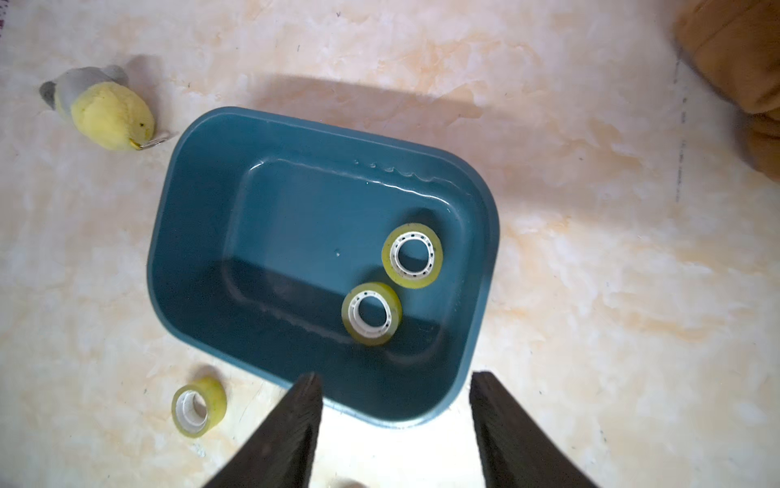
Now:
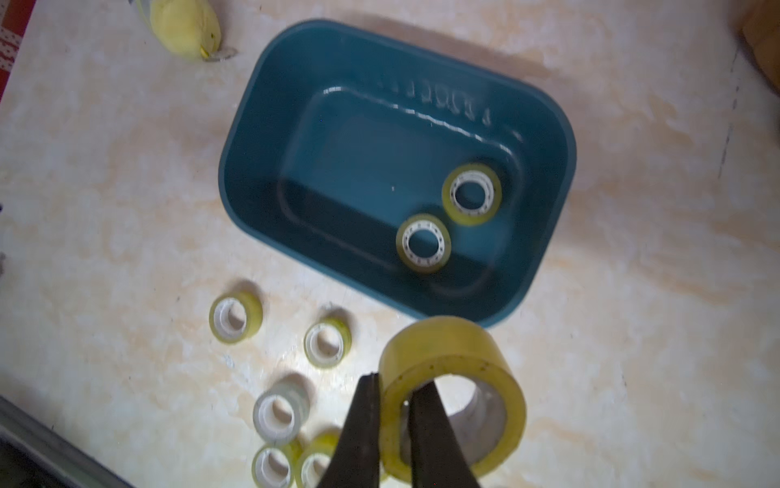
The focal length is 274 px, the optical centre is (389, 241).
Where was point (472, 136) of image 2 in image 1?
[409, 190]
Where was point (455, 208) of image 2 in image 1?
[398, 272]
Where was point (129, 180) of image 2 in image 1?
[87, 275]
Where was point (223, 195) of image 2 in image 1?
[153, 299]
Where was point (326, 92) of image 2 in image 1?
[258, 165]
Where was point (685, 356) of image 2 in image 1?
[667, 403]
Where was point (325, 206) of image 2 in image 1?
[273, 281]
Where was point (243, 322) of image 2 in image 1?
[205, 412]
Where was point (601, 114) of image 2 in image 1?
[541, 148]
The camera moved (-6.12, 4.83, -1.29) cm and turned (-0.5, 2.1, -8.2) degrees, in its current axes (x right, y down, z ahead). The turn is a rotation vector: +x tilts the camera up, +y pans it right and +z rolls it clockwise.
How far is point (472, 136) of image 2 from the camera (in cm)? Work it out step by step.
In image 1: (409, 190)
Lens distortion: small
Corrected for the turn = (409, 190) rotated by (0.5, -2.1, 8.2) degrees = (406, 190)
Shift in x = 406 - 472 = -66 px
Pixels from centre = 406 - 389 = 17 px
Depth = (focal length * move right - pixels from centre * move ahead) / shift = (274 * (-6.12) - 17 * (-1.29)) / (-66) = (-1676.88 - (-21.93)) / (-66) = -1654.95 / (-66) = 25.1 cm
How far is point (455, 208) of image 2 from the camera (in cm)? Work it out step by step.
In image 1: (398, 272)
Lens distortion: small
Corrected for the turn = (398, 272) rotated by (0.5, -2.1, 8.2) degrees = (384, 270)
Shift in x = 384 - 455 = -71 px
Pixels from centre = 384 - 389 = -5 px
Depth = (focal length * move right - pixels from centre * move ahead) / shift = (274 * (-6.12) - (-5) * (-1.29)) / (-71) = (-1676.88 - 6.45) / (-71) = -1683.33 / (-71) = 23.7 cm
